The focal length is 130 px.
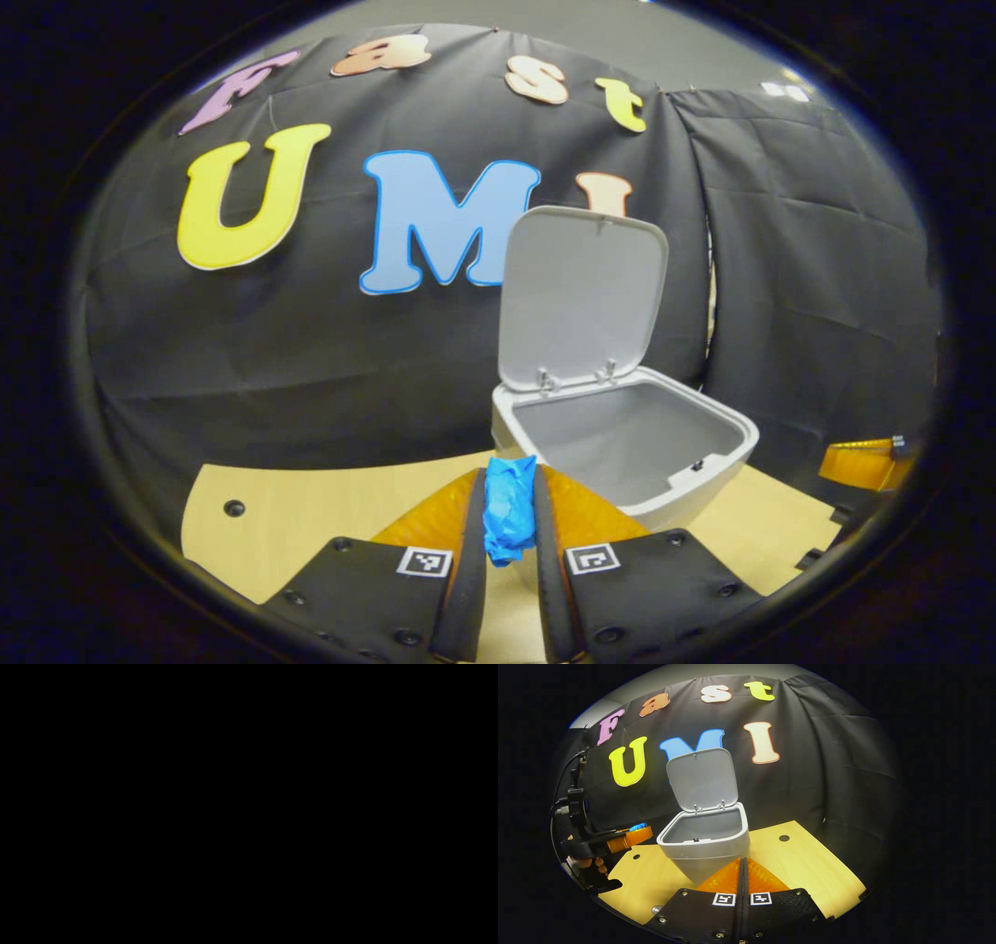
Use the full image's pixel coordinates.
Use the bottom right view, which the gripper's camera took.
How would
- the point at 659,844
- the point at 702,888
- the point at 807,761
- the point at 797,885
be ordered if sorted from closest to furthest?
the point at 702,888, the point at 659,844, the point at 797,885, the point at 807,761

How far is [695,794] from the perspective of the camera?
36.9 centimetres

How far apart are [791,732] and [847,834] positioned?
2.796 feet

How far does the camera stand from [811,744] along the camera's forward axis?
2.104ft

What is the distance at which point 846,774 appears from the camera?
539 millimetres

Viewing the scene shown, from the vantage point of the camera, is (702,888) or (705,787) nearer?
(702,888)

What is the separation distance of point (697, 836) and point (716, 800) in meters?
0.172

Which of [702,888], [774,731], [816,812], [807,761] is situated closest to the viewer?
[702,888]

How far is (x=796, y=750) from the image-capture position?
660mm

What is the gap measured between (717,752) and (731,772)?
81 millimetres

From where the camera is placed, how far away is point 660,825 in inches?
25.05

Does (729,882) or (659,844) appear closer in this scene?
(729,882)

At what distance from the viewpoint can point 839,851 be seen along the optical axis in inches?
26.84

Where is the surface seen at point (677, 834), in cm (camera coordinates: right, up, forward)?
(-20.1, -9.1, 31.7)

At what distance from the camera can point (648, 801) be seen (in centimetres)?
55.9

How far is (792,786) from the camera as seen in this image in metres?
0.748

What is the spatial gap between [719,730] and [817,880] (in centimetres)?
89.3

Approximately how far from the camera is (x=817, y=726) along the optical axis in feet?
1.766

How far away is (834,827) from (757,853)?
61.2cm

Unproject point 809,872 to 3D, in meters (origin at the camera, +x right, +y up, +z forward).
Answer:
(0.246, -0.287, 0.366)

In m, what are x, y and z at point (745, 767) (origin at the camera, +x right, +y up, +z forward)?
(-0.004, 0.245, 0.647)

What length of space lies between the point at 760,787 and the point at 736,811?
36.8 cm
